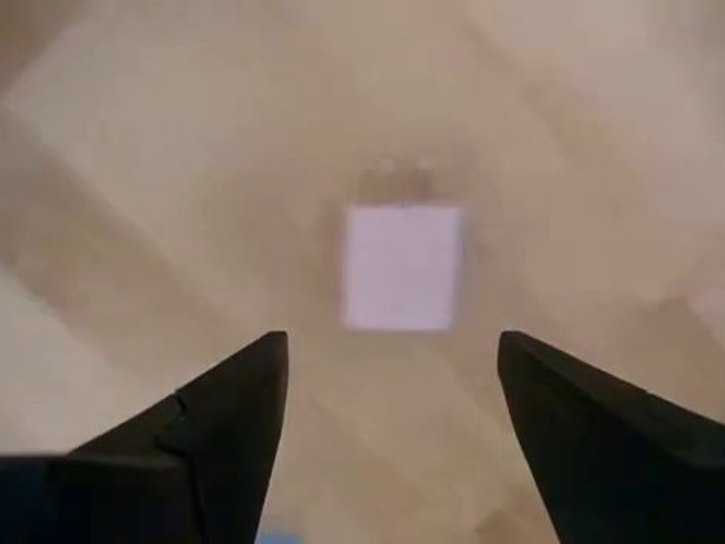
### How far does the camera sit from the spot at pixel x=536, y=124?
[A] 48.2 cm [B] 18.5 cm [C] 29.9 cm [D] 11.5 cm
[B]

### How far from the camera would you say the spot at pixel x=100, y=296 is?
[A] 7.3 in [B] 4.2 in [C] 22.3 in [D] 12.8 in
[A]

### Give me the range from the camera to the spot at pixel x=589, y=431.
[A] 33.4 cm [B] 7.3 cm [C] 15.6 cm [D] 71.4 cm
[B]

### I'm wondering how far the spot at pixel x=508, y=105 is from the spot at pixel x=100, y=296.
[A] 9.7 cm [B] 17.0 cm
[B]

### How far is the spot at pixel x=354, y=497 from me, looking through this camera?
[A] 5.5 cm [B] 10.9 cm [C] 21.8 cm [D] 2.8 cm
[C]

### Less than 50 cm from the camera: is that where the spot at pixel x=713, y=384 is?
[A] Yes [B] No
[A]

